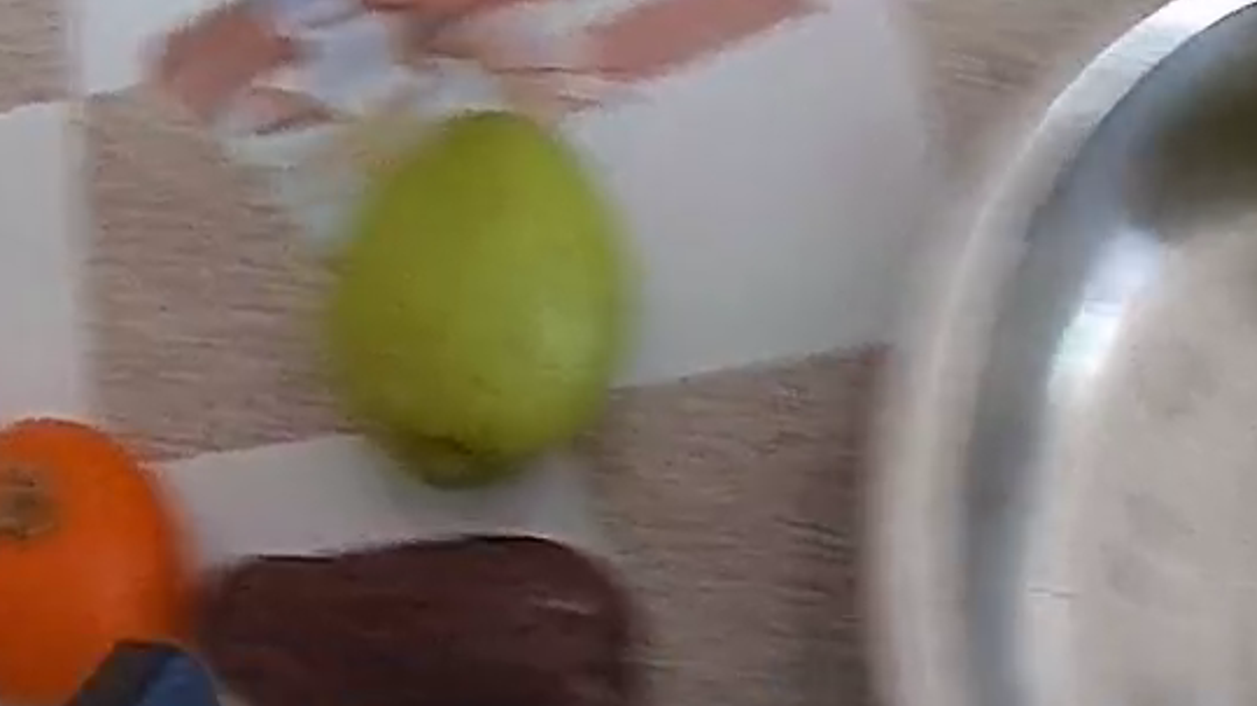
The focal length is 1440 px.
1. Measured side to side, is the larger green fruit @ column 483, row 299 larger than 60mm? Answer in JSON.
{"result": false}
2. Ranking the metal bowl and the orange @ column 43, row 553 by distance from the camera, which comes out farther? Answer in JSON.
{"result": "metal bowl"}
